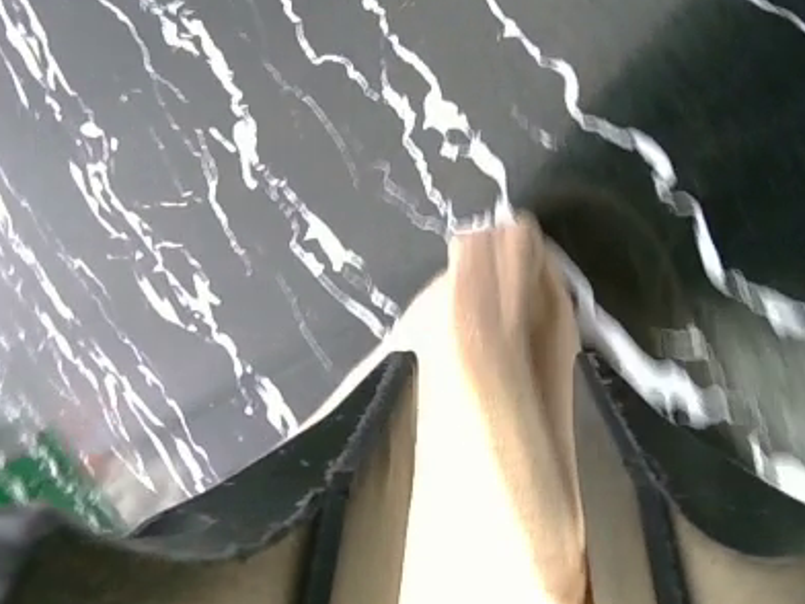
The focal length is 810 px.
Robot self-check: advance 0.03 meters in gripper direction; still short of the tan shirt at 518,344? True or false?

false

